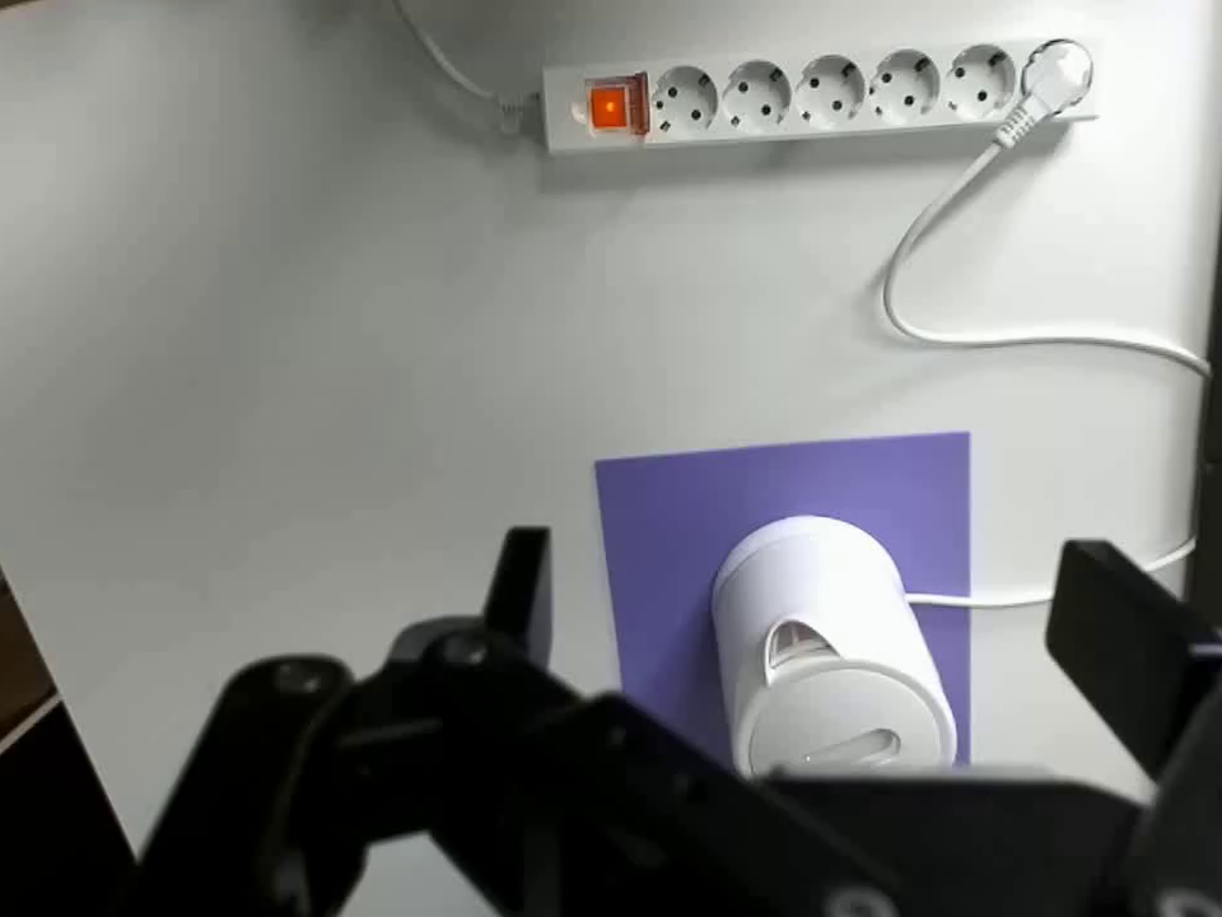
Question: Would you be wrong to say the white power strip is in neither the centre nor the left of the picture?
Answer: no

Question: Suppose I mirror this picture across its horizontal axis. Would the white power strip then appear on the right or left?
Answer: right

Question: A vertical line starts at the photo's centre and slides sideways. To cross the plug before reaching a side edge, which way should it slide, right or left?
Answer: right

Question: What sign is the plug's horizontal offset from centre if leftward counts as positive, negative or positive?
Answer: negative

